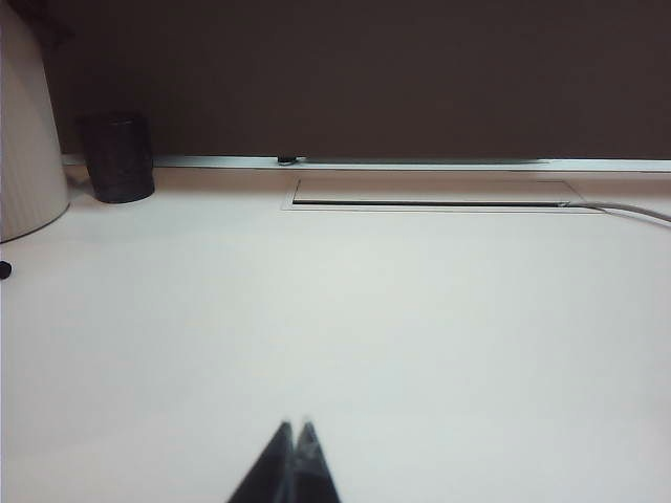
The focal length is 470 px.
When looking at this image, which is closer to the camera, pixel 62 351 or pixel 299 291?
pixel 62 351

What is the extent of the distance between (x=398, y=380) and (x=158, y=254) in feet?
0.96

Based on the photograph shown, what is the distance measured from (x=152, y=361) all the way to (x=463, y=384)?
22.4 cm

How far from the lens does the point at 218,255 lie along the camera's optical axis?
48.8cm

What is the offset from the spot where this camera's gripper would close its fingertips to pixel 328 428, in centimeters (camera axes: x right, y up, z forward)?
(1.0, -2.4, 7.7)

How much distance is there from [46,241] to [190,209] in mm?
157

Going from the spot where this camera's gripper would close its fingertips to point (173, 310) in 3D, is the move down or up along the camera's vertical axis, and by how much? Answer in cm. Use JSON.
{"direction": "up", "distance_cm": 3.6}

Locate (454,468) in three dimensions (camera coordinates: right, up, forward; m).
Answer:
(0.063, -0.123, 0.271)

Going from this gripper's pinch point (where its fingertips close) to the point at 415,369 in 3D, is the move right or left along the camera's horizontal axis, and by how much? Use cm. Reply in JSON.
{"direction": "right", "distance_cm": 7.1}

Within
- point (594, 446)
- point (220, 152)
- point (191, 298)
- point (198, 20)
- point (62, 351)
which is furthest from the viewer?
point (220, 152)

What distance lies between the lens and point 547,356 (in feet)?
1.16

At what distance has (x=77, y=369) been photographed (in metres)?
0.34

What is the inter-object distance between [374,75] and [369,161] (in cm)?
12.7

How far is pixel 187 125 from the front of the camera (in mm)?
693

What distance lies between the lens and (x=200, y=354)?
0.35 meters

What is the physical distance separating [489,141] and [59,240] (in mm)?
570

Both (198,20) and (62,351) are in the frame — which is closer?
(62,351)

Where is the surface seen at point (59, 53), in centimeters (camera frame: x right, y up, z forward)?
(-38.2, 26.9, 64.1)

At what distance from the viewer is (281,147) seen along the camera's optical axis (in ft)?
2.32

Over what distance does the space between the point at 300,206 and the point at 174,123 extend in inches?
9.81

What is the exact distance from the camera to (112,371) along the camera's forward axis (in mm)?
338

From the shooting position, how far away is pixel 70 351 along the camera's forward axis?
35.6cm

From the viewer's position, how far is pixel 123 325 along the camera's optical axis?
0.39 metres

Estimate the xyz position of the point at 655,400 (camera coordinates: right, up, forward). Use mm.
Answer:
(209, -98, 317)

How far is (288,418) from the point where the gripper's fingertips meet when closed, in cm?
8.7

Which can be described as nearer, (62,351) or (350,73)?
(62,351)

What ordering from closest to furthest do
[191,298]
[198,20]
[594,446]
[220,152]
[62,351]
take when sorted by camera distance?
[594,446]
[62,351]
[191,298]
[198,20]
[220,152]
